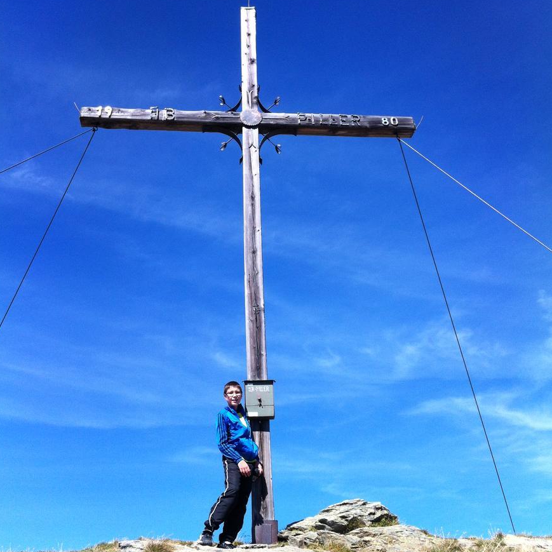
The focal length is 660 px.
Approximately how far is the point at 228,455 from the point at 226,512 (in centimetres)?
74

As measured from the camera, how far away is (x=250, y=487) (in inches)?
357

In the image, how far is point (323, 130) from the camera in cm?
1198

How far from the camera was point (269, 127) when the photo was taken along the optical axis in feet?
37.9

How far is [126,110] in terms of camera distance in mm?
11533

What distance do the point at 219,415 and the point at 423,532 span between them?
3318 mm

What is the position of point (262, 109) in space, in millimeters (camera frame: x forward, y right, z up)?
(11654, -234, 2920)

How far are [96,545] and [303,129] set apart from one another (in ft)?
24.5

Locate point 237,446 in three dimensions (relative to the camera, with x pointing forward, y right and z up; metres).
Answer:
(9.02, -0.53, -2.32)

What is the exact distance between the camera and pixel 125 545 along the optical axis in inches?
315

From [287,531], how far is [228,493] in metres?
1.19

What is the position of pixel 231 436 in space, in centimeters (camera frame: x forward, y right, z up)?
(907, -61, -219)

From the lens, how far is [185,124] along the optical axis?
37.8 ft

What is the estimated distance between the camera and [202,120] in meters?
11.4

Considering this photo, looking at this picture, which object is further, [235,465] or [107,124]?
[107,124]

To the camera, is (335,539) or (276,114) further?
(276,114)

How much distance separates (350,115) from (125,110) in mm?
3999

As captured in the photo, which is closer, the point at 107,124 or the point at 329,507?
the point at 329,507

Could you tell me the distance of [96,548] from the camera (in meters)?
8.90

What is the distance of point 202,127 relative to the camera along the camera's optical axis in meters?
11.6

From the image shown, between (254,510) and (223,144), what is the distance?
5934 millimetres
